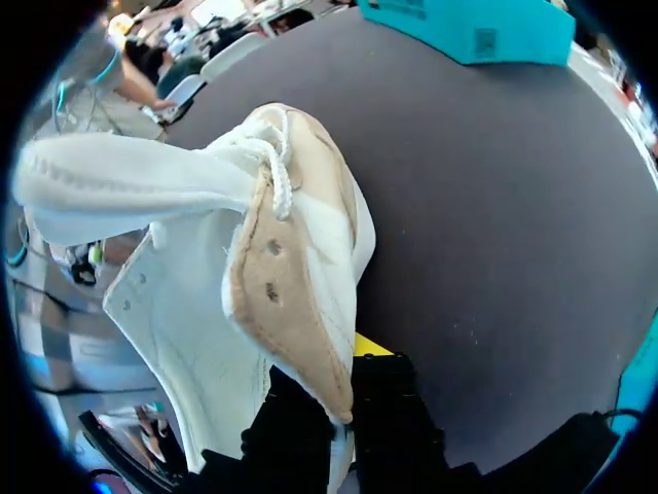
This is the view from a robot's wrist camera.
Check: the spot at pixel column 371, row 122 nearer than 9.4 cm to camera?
No
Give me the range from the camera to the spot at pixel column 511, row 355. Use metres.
0.103 m
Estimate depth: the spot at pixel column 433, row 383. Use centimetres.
11.9 cm
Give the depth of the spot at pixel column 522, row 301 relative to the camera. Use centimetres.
10.9 cm
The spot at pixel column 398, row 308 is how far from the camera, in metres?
0.139 m
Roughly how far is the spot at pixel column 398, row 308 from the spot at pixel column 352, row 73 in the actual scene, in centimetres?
28.3 cm
